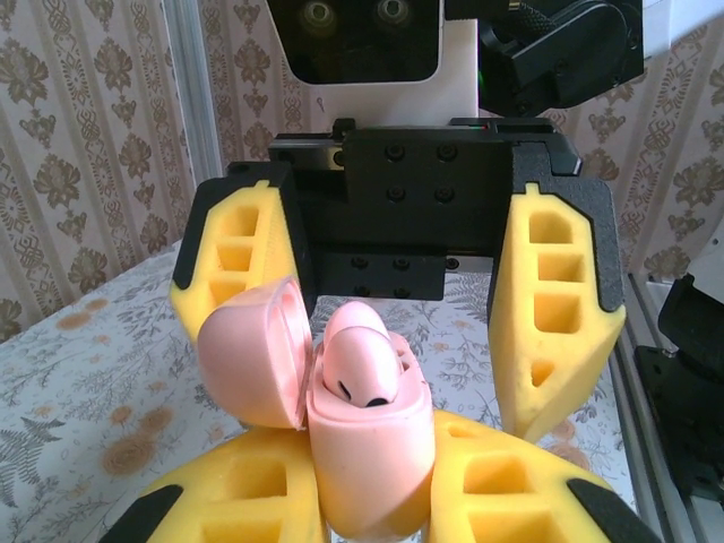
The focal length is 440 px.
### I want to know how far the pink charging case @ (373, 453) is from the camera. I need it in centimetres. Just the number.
6.2

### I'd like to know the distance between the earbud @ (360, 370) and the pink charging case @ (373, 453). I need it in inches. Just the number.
0.5

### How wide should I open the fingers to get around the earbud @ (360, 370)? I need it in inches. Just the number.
0.5

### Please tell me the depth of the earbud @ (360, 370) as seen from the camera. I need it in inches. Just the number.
2.7

